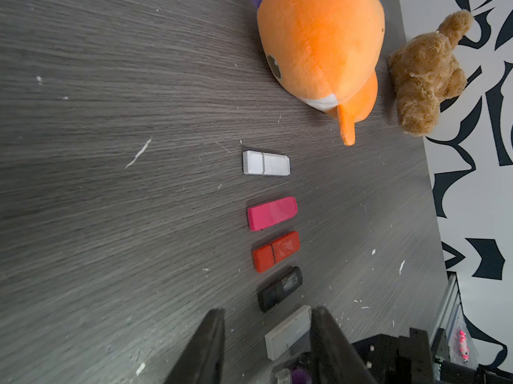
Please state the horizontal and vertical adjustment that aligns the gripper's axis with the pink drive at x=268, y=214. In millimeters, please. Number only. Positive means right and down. 4, 39
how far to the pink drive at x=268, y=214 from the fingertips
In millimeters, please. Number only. 130
